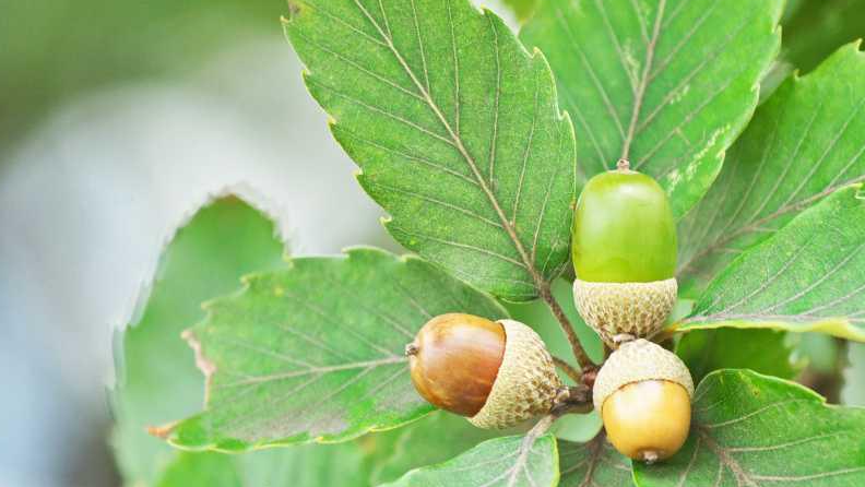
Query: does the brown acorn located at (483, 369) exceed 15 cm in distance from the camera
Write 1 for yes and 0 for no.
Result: 1
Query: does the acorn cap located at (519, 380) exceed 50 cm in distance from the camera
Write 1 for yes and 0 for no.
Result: 0
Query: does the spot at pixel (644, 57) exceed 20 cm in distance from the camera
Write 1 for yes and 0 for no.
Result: 1
